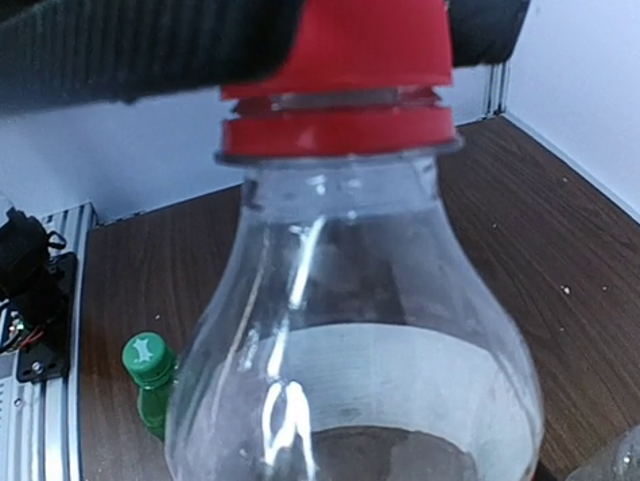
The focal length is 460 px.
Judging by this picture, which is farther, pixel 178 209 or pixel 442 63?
pixel 178 209

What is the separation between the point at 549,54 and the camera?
1.992 feet

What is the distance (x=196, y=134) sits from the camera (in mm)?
647

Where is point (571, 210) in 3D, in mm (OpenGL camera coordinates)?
(330, 35, -536)

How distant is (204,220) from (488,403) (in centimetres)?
57.3

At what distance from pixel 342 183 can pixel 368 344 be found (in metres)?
0.02

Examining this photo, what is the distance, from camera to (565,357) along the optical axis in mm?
387

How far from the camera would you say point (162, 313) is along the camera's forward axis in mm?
490

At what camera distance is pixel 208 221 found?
0.60 m

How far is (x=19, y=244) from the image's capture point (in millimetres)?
411

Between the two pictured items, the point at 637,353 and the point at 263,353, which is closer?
the point at 263,353

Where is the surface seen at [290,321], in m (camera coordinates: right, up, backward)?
(-0.004, -0.011, -0.064)

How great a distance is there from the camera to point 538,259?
48.3cm

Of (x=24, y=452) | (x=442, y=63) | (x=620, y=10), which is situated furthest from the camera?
(x=620, y=10)

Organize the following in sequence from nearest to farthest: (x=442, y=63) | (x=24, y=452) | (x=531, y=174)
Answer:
(x=442, y=63) < (x=24, y=452) < (x=531, y=174)

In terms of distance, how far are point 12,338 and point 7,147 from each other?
0.940 feet

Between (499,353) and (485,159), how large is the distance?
62.7 cm

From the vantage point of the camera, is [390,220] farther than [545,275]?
No

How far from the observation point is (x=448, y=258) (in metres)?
0.07

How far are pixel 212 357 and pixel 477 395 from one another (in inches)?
1.61

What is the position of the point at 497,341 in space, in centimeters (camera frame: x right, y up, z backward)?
(2.8, -1.6, -6.8)

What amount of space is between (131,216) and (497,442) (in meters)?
0.69

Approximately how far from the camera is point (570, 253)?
1.583 feet
